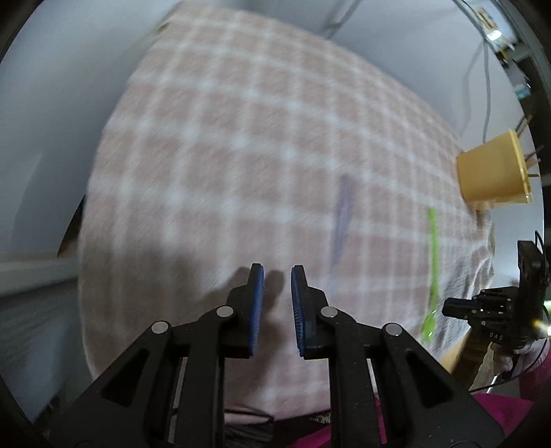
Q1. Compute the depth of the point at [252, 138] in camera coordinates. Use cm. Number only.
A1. 18.6

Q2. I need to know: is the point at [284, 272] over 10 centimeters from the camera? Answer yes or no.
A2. yes

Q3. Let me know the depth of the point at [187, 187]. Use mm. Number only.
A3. 162

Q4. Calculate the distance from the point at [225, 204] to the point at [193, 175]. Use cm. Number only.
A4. 3.7

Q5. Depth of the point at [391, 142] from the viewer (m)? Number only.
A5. 0.245

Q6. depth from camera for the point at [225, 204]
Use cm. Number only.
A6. 17.2

